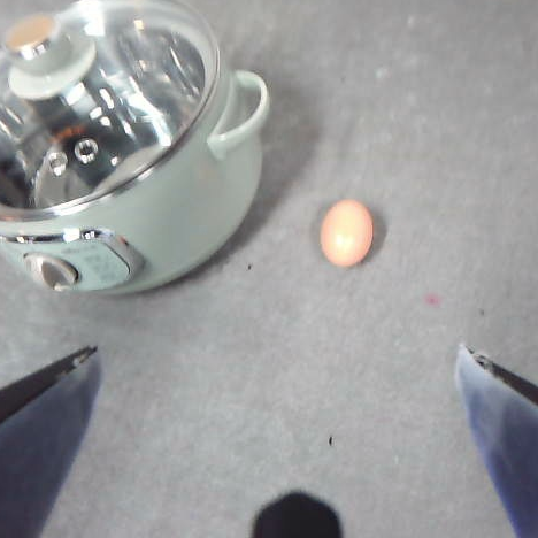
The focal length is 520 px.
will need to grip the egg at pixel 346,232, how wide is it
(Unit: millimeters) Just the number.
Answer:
41
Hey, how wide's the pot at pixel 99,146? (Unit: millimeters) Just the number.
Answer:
228
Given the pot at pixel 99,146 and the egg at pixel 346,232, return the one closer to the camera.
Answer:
egg
